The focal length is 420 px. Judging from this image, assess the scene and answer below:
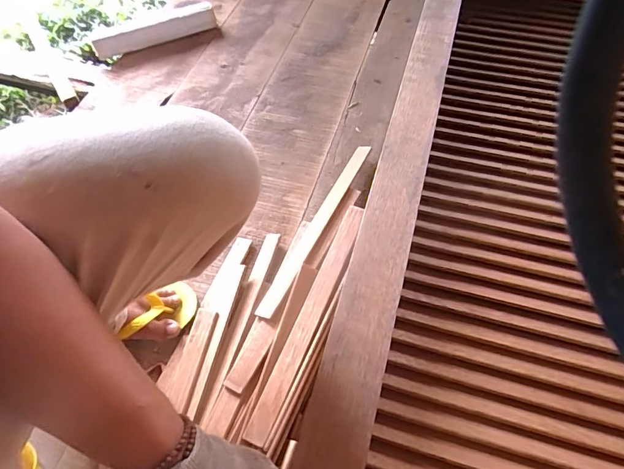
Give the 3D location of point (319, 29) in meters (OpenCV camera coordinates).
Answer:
(0.017, -0.508, 1.052)

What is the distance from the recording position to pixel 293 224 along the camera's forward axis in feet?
2.48

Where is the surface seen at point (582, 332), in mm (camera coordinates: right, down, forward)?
(295, 107, 463)

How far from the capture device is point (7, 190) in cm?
29.9

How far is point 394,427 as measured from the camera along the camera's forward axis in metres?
0.42

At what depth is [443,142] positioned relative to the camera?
0.62 meters

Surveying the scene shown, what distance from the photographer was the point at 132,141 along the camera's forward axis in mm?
313

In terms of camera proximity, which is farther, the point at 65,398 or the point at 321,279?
the point at 321,279

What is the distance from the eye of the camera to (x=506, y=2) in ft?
2.68

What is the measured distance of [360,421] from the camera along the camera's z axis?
0.38 meters

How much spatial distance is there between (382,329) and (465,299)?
5.07 inches

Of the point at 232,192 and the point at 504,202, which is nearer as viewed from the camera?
the point at 232,192

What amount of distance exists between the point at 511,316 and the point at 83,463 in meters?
0.57

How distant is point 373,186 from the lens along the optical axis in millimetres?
522

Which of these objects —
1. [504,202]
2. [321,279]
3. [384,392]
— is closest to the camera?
[384,392]

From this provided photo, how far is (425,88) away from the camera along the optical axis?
2.026 feet

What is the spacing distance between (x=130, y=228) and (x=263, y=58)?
2.633ft

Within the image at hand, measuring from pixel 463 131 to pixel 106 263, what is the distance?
540 millimetres

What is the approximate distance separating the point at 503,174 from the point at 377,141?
30.1 cm

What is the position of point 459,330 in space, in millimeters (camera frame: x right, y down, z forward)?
(164, 107, 473)

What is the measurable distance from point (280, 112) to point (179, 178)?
63.2 centimetres

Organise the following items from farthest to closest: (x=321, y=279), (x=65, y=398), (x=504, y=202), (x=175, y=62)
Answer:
(x=175, y=62) → (x=321, y=279) → (x=504, y=202) → (x=65, y=398)

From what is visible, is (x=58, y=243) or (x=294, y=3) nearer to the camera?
(x=58, y=243)
